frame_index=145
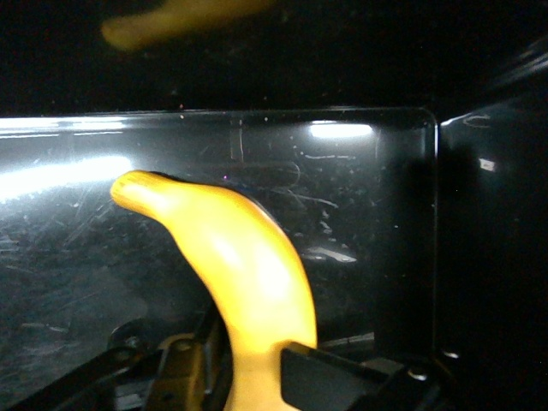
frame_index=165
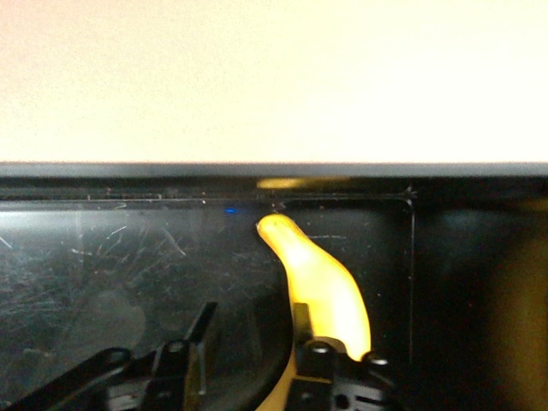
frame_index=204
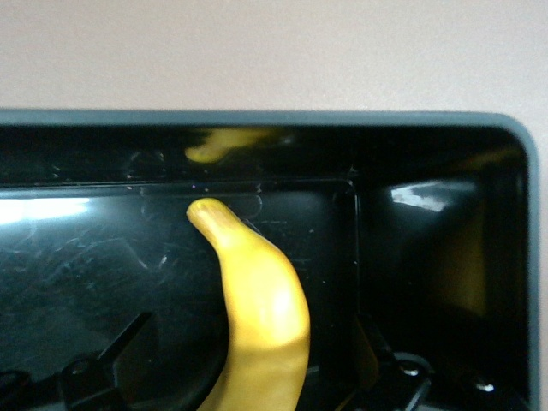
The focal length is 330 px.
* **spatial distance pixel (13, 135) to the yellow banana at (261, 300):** 10.1 centimetres
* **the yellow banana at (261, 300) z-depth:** 14.1 centimetres
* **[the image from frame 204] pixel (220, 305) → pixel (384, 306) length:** 8.5 centimetres
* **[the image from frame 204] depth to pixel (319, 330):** 18.5 centimetres
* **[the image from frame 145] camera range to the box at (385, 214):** 16.3 centimetres
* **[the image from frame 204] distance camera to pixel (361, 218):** 18.4 centimetres
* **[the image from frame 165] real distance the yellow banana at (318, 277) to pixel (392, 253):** 6.1 centimetres
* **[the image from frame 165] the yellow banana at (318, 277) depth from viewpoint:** 15.7 centimetres
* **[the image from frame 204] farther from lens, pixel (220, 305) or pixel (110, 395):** pixel (220, 305)
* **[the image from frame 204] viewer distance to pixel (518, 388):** 10.2 centimetres
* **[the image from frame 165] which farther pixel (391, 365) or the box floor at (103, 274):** the box floor at (103, 274)
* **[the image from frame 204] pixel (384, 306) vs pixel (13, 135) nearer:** pixel (13, 135)
